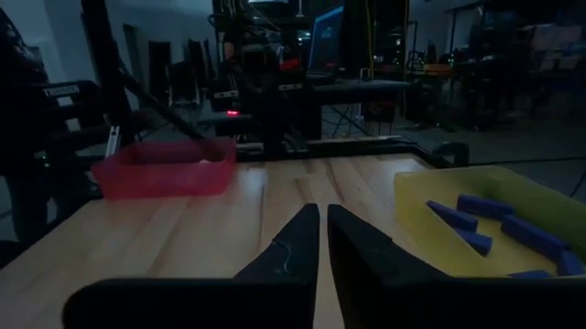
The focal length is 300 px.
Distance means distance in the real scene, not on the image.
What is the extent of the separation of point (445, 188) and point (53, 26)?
16.837ft

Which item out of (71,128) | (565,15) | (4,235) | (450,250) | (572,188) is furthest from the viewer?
(565,15)

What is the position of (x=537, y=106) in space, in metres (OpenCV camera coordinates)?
(3.749, -0.924, 4.547)

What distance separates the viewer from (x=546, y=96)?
4522 mm

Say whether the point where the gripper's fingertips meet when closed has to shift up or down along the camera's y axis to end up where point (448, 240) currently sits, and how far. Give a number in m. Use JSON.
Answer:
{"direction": "down", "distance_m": 0.066}

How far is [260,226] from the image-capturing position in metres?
0.457

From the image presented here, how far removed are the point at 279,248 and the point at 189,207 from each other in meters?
0.490

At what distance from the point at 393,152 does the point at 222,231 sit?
51.8 cm

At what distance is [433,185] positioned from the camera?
0.473 metres

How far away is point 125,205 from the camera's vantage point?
540 mm

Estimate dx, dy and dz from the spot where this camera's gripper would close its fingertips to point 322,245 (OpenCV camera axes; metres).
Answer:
(0.027, 0.089, 0.292)

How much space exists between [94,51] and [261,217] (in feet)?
1.709

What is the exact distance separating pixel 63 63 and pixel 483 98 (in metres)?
6.027

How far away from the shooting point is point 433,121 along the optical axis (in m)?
4.827

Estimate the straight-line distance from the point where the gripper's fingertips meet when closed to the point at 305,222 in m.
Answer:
0.023

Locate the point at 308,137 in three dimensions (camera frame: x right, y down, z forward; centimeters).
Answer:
(4.8, -10.2, 106.5)

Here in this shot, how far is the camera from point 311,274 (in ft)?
0.206

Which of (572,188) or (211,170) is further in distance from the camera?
(572,188)

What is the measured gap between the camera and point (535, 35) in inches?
170.63

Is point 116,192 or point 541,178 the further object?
point 541,178

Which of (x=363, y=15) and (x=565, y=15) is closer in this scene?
(x=363, y=15)

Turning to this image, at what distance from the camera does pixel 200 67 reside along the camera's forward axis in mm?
5022

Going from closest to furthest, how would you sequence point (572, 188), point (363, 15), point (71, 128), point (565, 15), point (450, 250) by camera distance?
1. point (450, 250)
2. point (71, 128)
3. point (363, 15)
4. point (572, 188)
5. point (565, 15)

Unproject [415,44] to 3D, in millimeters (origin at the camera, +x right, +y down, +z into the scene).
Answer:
(2055, -2080, 5036)

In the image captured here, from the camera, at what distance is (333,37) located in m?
1.138

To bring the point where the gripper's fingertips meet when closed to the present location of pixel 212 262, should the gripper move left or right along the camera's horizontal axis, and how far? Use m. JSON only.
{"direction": "left", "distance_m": 0.114}

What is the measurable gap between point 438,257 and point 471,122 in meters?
4.976
